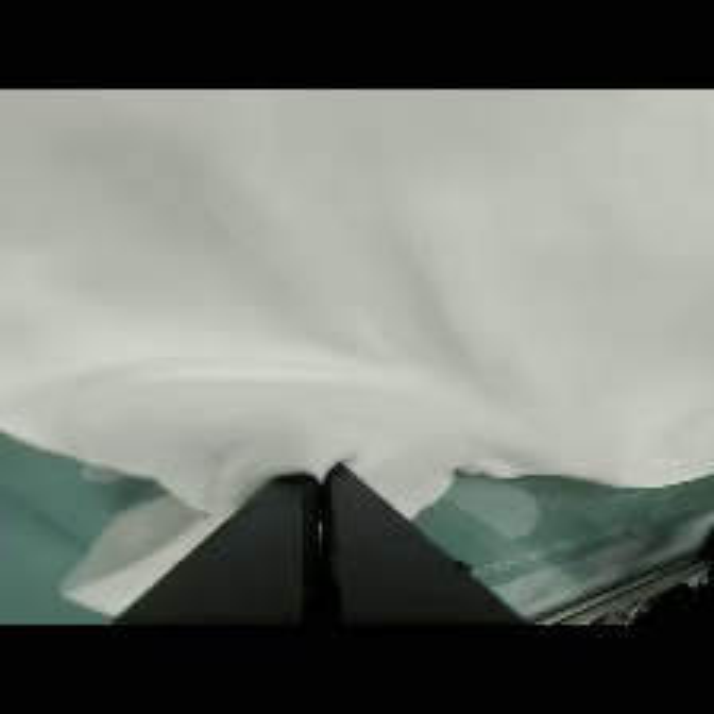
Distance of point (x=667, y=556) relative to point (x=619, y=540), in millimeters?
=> 128 mm
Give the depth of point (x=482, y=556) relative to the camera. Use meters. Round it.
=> 0.40 m
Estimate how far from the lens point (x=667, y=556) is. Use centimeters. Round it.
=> 63 cm
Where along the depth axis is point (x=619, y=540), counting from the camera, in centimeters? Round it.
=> 53 cm
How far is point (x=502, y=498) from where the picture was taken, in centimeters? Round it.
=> 38 cm
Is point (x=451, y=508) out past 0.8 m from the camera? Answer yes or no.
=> no
